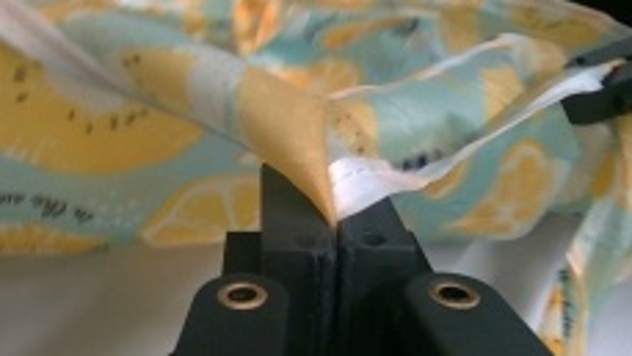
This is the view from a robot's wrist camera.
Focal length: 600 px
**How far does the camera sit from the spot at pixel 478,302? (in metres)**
0.071

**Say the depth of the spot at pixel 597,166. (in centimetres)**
24.4

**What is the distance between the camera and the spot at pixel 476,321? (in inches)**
2.6

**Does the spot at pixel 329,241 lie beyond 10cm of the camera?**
No.

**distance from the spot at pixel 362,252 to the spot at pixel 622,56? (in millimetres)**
191

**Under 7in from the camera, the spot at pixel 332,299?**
Yes.

